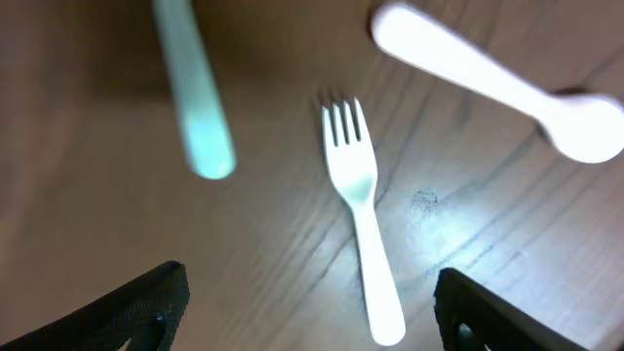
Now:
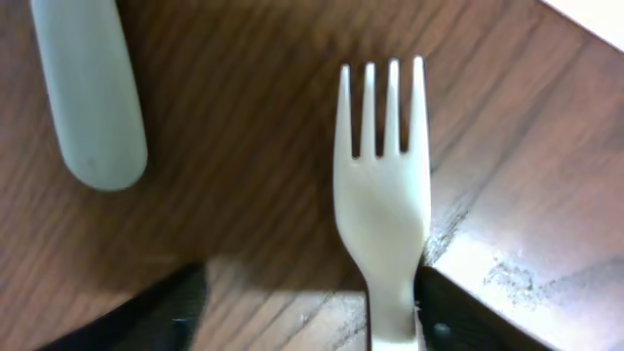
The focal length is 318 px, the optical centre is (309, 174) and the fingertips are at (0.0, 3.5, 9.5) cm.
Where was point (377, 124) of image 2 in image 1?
[344, 129]
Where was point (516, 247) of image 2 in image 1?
[424, 181]
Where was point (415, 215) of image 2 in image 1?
[369, 171]
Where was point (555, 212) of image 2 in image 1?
[441, 160]
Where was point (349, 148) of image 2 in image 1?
[332, 142]
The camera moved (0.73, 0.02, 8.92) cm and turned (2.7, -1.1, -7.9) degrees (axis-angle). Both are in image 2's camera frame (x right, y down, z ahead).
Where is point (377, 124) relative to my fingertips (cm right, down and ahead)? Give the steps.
In image 1: (344, 129)
Lens distortion: small
Without the rotation = (344, 129) rotated by (-2.7, 1.1, 7.9) degrees = (355, 150)
Shift in y = 150 − 124 = 26 px
Pixels from centre = 150 − 174 = -24 px
Depth = (focal length × move down − pixels from centre × move ahead) ÷ shift = (318 × 0.02 − (-24) × 8.92) ÷ 26 = (6.36 − (-214.08)) ÷ 26 = 220.44 ÷ 26 = 8.5 cm
Right of the camera = (x − centre x) × depth ÷ focal length = (377 − 309) × 8.5 ÷ 318 = 1.8 cm
Down from the camera = (y − centre y) × depth ÷ focal length = (124 − 174) × 8.5 ÷ 318 = -1.3 cm
From the fingertips = (right, down, depth) − fingertips = (1.8, -1.3, 8.5) − (0.0, 3.5, 9.5) = (1.8, -4.8, -1.0) cm
Would closing now pinch that exact spot? no
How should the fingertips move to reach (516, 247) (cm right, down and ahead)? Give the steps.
In image 1: (424, 181)
Lens distortion: small
Without the rotation = (424, 181) rotated by (-2.7, 1.1, 7.9) degrees = (428, 212)
Shift in x = 428 − 516 = -88 px
Pixels from centre = 428 − 309 = 119 px
Depth = (focal length × move right − pixels from centre × move ahead) ÷ shift = (318 × 0.73 − 119 × 8.92) ÷ (-88) = (232.14 − 1061.48) ÷ (-88) = -829.34 ÷ (-88) = 9.4 cm
Right of the camera = (x − centre x) × depth ÷ focal length = (516 − 309) × 9.4 ÷ 318 = 6.1 cm
Down from the camera = (y − centre y) × depth ÷ focal length = (247 − 174) × 9.4 ÷ 318 = 2.2 cm
From the fingertips = (right, down, depth) − fingertips = (6.1, 2.2, 9.4) − (0.0, 3.5, 9.5) = (6.1, -1.3, -0.1) cm
Would closing now pinch that exact spot? no
